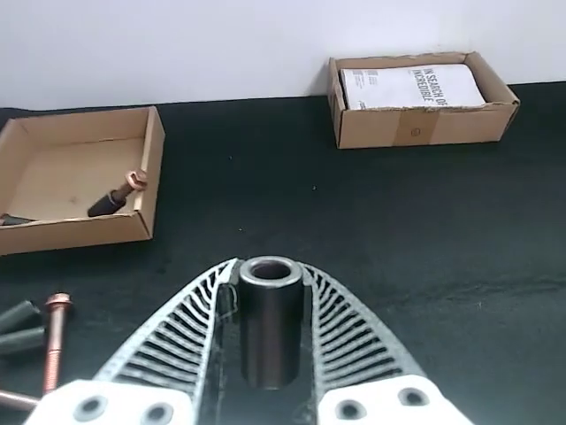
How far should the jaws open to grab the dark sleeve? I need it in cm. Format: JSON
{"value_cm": 1.9}

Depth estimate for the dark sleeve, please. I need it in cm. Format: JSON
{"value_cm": 11.8}

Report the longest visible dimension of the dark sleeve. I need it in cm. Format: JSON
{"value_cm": 4.2}

